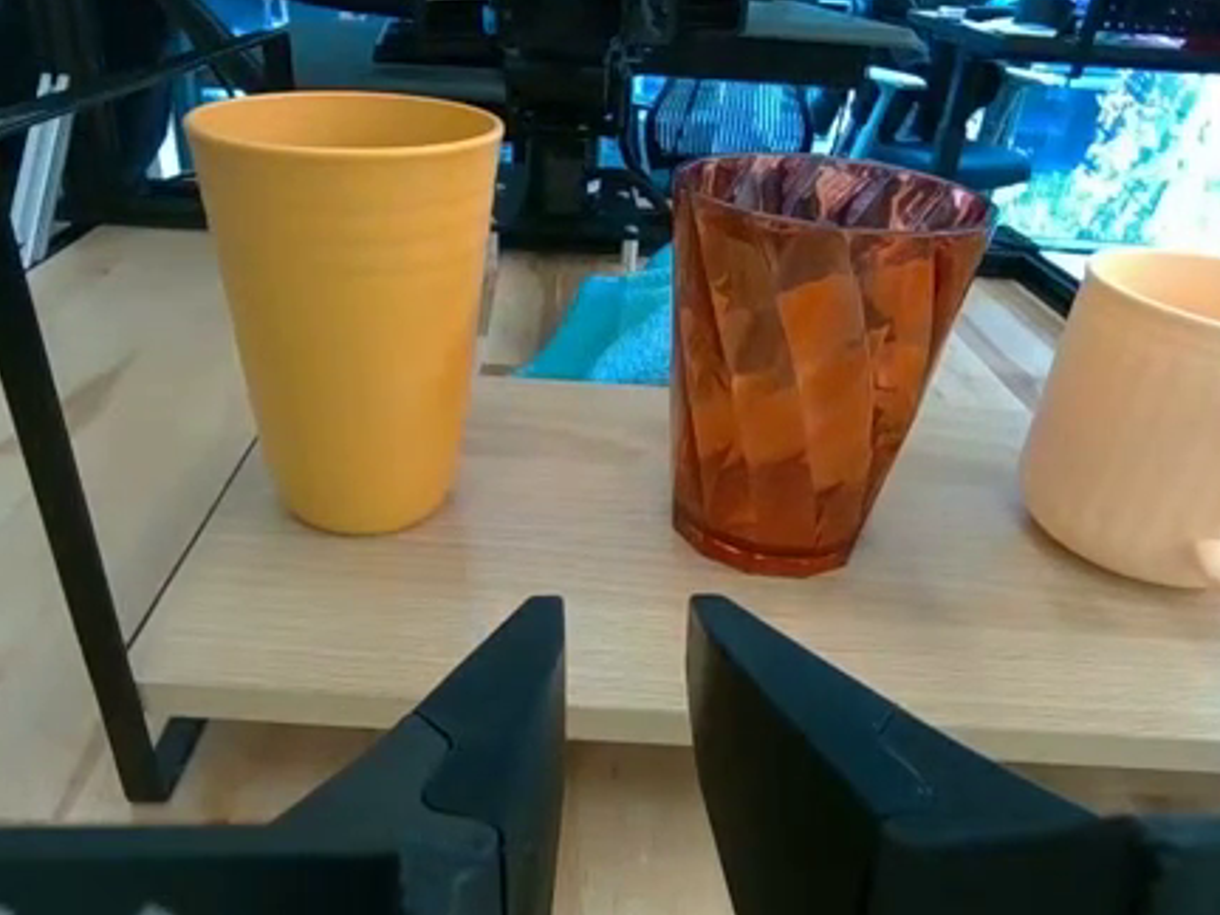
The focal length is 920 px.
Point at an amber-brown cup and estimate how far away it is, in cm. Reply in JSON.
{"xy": [831, 247], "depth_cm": 22.4}
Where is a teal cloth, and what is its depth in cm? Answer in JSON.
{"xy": [611, 337], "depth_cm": 49.2}
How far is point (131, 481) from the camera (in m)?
0.386
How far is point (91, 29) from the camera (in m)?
0.653
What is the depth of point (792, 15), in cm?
116.8
